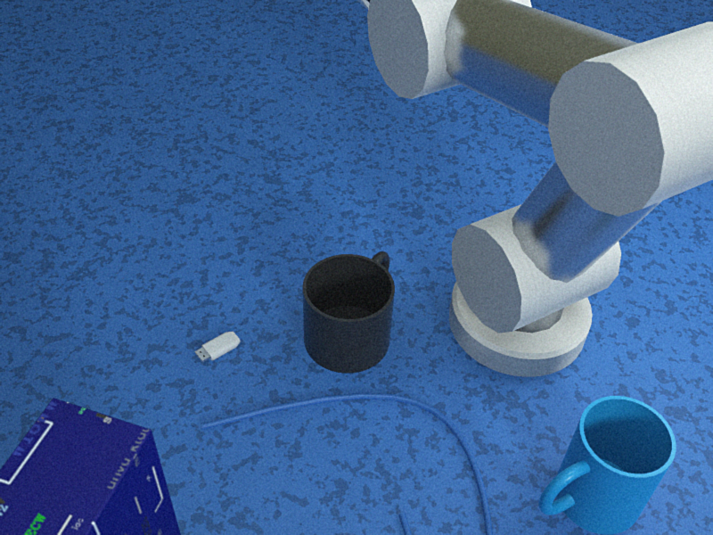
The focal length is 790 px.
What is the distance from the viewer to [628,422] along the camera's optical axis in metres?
0.647

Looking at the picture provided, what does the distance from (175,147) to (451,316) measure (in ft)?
1.403

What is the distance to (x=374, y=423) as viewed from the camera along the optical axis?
715mm

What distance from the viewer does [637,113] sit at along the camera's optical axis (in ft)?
1.587

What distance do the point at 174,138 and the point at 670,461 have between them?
0.691 metres

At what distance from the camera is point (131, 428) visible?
384 mm

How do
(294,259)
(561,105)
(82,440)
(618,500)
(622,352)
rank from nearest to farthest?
(82,440)
(561,105)
(618,500)
(622,352)
(294,259)

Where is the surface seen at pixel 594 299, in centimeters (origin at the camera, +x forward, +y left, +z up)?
(83.0, -25.0, -3.3)

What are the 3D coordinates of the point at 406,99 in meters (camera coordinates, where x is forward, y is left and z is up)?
(1.077, -0.069, 0.229)

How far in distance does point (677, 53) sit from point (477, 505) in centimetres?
38.5

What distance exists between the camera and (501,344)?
0.738 metres

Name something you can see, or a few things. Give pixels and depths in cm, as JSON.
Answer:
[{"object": "mug", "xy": [348, 299], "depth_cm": 80.0}, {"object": "plug", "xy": [217, 346], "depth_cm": 75.9}]

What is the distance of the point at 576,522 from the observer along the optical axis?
0.652 m

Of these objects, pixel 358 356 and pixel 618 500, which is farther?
pixel 358 356

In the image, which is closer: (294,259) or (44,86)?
(294,259)

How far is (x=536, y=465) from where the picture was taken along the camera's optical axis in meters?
0.690

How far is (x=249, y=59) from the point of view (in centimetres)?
113.5

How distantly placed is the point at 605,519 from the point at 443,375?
19.6 cm
